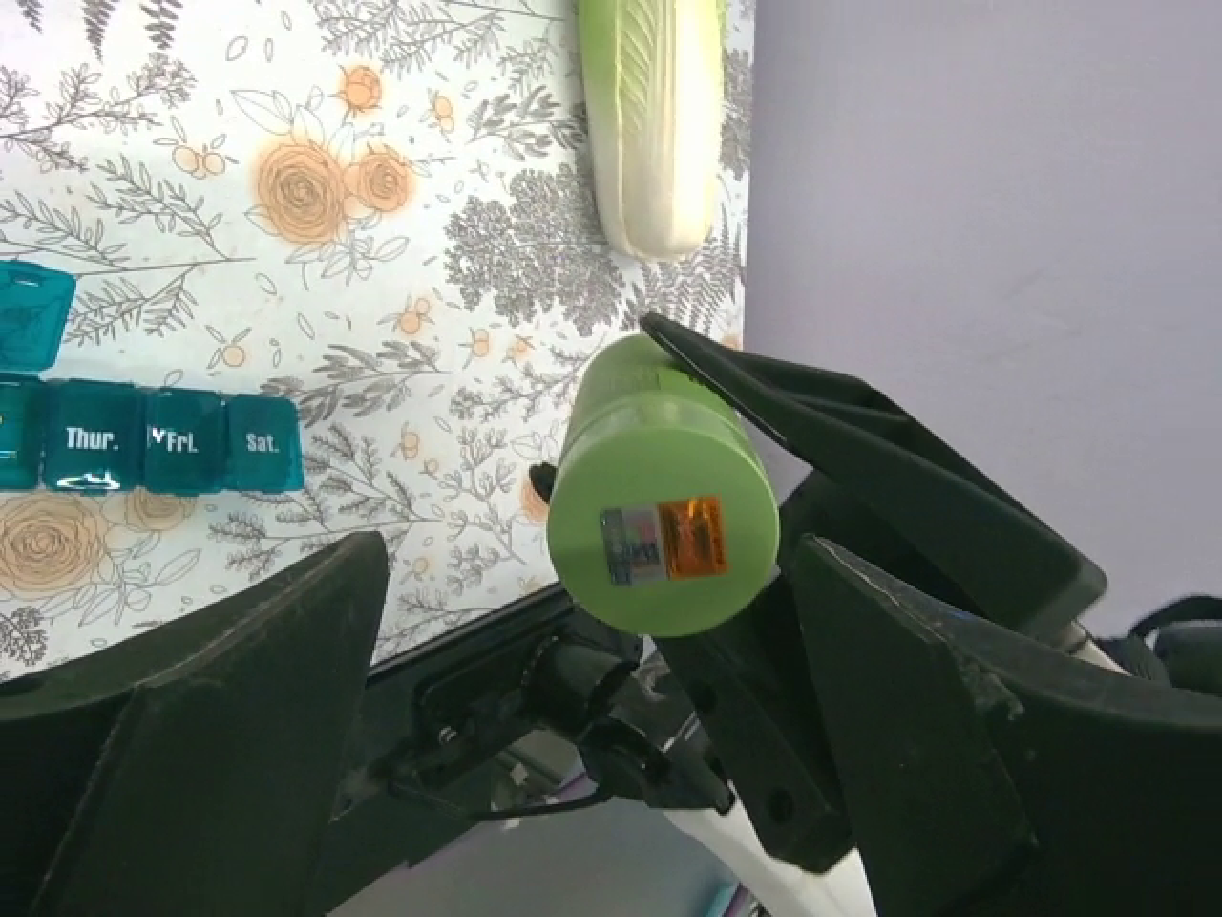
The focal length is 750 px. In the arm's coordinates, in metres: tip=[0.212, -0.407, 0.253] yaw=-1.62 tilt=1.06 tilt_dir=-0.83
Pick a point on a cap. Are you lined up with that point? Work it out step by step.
Cap: at (659, 516)
Going straight down, the gripper lands at: (545, 544)
Gap right in the image ≈ 0.016 m
Gap up in the image ≈ 0.006 m
Image right, in the arm's axes = (cos(yaw), sin(yaw)) = (cos(-1.62), sin(-1.62)) = (-0.049, -0.999)
Image up, in the arm's axes = (-sin(yaw), cos(yaw)) = (0.999, -0.049)
Move = gap right · image right + gap up · image up = 0.016 · (-0.049, -0.999) + 0.006 · (0.999, -0.049) = (0.005, -0.016) m
Goal = tip + move = (0.212, -0.407) + (0.005, -0.016) = (0.217, -0.423) m
Length of the move = √(0.005² + (-0.016)²) = 0.017 m
Lined up (within 0.02 m)? 0.017 < 0.02, so yes
